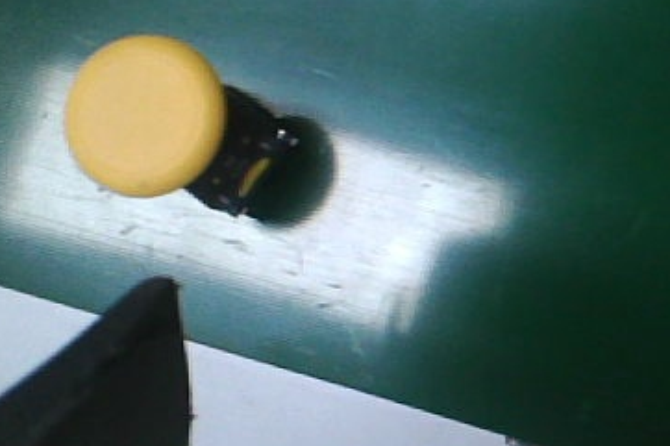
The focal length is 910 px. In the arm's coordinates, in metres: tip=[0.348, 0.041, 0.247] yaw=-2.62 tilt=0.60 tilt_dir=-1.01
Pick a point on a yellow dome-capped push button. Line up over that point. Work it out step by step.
Yellow dome-capped push button: at (145, 110)
Spot straight below the gripper: (466, 325)
Error right in the picture ≈ -0.052 m
Error up in the picture ≈ 0.038 m
Picture right, in the arm's axes = (cos(yaw), sin(yaw)) = (cos(-2.62), sin(-2.62)) = (-0.867, -0.498)
Picture up, in the arm's axes = (-sin(yaw), cos(yaw)) = (0.498, -0.867)
Move = error right × picture right + error up × picture up = -0.052 × (-0.867, -0.498) + 0.038 × (0.498, -0.867) = (0.064, -0.007) m
Target = tip + move = (0.348, 0.041) + (0.064, -0.007) = (0.412, 0.034) m
Distance to move = √(0.064² + (-0.007)²) = 0.064 m
Lined up already (within 0.02 m)? 0.064 ≥ 0.02, so no
